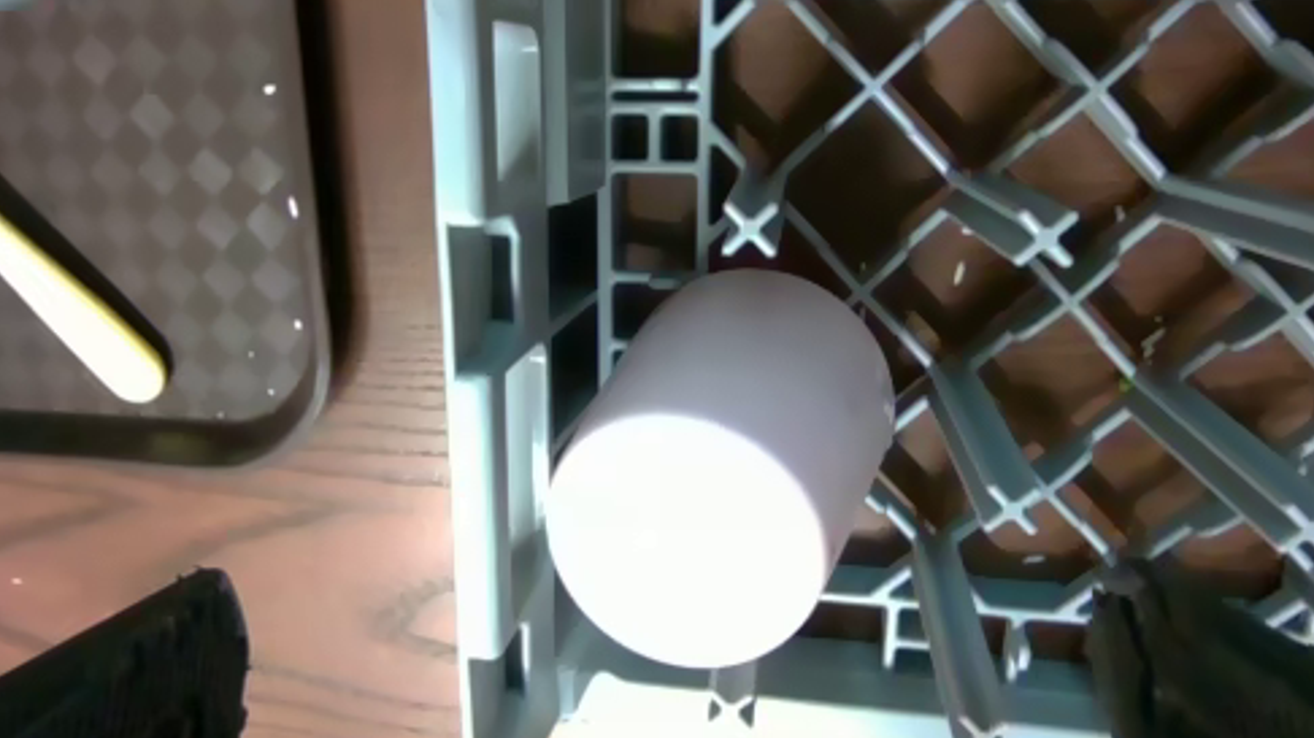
Find the depth of the grey pegged rack. I need it in m. Answer: 0.232 m
What would you say the width of the pink-white cup is? I need it in m. Answer: 0.058 m
What's the camera depth reading for the pink-white cup? I need it in m. Answer: 0.165 m
